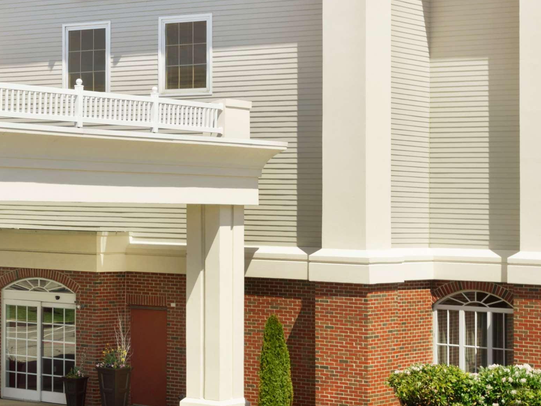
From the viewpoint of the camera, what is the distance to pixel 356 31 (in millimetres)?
28725

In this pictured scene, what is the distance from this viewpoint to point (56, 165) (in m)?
24.5

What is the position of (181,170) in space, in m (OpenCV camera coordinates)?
(-1.83, -0.67, 27.42)

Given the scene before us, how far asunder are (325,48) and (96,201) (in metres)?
6.75

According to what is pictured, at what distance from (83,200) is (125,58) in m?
7.96

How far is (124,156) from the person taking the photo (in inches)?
1023

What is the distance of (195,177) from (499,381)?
7618 mm

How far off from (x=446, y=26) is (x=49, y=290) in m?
11.4

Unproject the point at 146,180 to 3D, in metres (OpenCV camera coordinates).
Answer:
(-2.50, -0.45, 26.60)

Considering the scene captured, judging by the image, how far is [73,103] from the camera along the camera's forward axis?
1025 inches

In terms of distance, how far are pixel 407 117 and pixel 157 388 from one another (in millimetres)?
8666

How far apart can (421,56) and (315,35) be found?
2.72m

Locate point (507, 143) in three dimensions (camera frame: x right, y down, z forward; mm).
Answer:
(5265, -1349, 30364)

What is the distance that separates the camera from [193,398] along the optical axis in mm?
28694

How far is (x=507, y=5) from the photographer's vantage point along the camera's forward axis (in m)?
30.3

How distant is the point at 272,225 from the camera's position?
3033cm

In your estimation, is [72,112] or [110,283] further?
[110,283]

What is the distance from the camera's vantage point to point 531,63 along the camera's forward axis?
29737mm

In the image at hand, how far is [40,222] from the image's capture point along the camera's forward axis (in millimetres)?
33640

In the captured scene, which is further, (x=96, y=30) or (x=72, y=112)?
(x=96, y=30)
